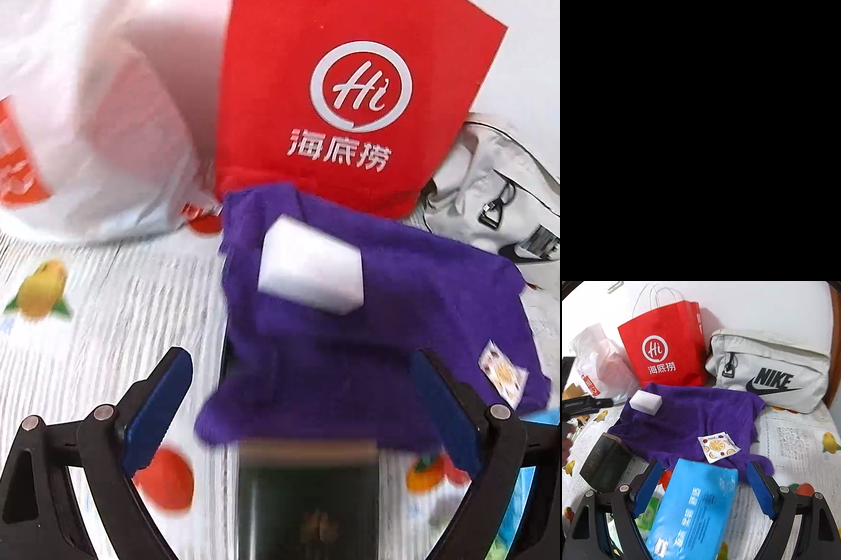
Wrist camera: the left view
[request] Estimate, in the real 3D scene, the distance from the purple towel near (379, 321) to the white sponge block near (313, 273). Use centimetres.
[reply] About 8.3 cm.
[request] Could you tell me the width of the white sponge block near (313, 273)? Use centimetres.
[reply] About 5.9 cm.
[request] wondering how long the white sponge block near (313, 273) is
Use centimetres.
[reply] About 8.4 cm.
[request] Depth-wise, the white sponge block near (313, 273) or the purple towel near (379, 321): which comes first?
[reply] The white sponge block.
